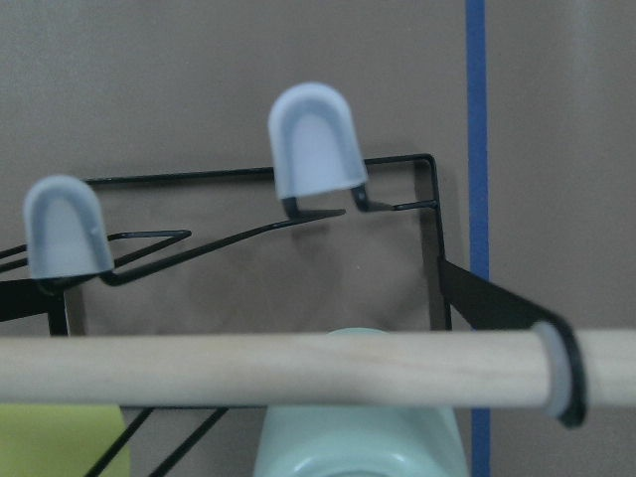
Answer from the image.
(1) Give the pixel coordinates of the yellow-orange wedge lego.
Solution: This photo doesn't show any yellow-orange wedge lego.
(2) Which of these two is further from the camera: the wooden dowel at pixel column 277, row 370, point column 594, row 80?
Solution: That would be point column 594, row 80.
